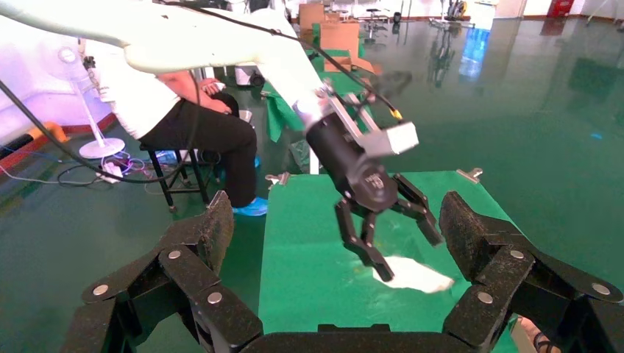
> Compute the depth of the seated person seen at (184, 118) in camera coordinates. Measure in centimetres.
125.8 cm
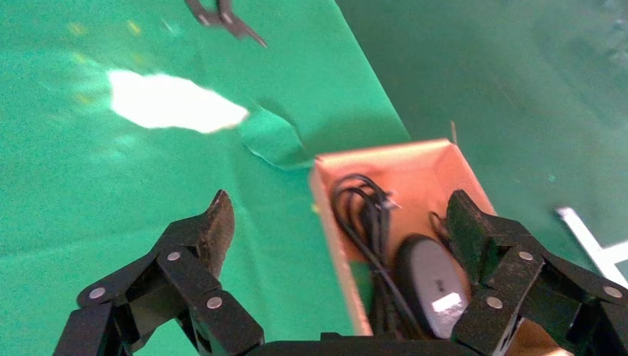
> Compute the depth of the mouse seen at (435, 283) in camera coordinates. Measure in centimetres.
34.0 cm
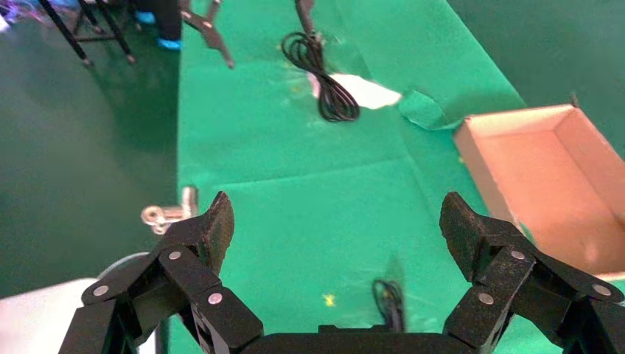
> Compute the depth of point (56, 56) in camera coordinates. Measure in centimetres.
154.9 cm
